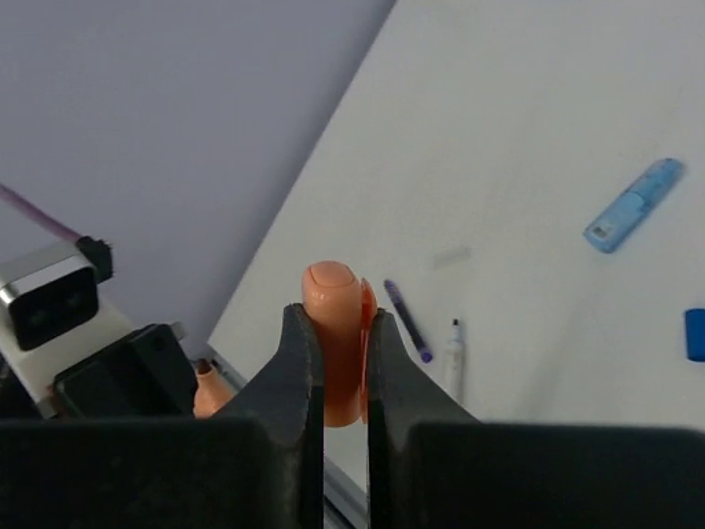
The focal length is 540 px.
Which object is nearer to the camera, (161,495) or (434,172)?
(161,495)

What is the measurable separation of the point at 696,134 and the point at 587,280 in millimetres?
135

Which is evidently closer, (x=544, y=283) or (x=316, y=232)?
(x=544, y=283)

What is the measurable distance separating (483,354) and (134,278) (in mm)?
519

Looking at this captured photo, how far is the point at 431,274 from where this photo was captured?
531 millimetres

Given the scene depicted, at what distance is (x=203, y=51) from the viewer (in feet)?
2.42

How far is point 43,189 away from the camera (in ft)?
2.19

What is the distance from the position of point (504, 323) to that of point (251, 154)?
505 millimetres

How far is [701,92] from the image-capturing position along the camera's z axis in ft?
1.34

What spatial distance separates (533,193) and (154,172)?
0.51 metres

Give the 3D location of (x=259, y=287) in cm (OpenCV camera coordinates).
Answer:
(-13.1, 3.2, 76.3)

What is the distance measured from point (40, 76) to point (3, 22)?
0.07 metres

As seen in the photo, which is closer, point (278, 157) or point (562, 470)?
point (562, 470)

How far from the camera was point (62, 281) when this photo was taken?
0.812 ft

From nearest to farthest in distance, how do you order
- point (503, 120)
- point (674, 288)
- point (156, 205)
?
point (674, 288) < point (503, 120) < point (156, 205)

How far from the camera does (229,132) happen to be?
0.78 metres

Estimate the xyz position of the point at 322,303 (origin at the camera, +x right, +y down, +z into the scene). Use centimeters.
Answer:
(-0.7, 1.0, 13.2)

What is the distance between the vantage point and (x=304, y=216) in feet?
2.49

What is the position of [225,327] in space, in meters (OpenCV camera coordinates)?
(-0.184, 0.090, 0.782)

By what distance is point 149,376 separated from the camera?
0.880ft

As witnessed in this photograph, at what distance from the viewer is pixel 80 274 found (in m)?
0.25

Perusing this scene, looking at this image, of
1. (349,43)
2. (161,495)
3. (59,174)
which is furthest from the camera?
(349,43)

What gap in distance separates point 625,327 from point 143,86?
0.64 meters
